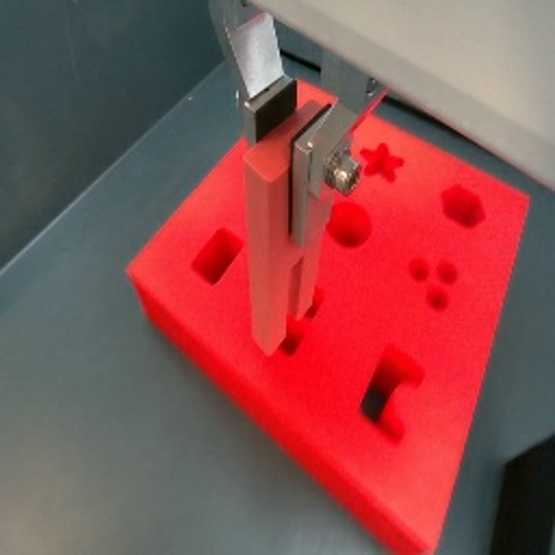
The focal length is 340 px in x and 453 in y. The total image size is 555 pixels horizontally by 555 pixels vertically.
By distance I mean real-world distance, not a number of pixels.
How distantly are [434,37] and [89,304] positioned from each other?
29.4 centimetres

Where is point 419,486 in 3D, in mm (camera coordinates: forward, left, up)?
(177, -78, -83)

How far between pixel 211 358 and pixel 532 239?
308 mm

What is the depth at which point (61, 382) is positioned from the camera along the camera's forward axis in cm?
25.5

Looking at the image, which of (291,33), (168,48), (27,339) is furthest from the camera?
(291,33)

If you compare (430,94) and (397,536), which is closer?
(430,94)

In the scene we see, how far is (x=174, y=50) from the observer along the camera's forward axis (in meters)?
0.391

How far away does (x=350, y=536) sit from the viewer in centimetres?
21.0

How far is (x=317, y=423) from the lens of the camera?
0.192m

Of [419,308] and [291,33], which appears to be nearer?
[419,308]

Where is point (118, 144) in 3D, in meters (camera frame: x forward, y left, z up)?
(0.364, 0.166, 0.108)

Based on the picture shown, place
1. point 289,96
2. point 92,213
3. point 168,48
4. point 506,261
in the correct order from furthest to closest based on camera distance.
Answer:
point 168,48
point 92,213
point 506,261
point 289,96

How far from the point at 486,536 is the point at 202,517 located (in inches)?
7.03

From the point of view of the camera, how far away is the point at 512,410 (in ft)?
0.800

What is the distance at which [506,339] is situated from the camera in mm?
269

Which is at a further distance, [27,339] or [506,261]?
[27,339]

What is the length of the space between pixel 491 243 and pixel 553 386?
0.309 ft

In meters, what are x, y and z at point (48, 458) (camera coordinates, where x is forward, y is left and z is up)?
(0.231, 0.154, -0.094)

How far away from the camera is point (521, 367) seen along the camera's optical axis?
10.18 inches

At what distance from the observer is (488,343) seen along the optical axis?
0.214m

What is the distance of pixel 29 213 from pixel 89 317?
0.344 feet

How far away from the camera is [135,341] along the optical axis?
10.66 inches

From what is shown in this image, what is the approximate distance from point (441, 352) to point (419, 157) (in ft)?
0.468
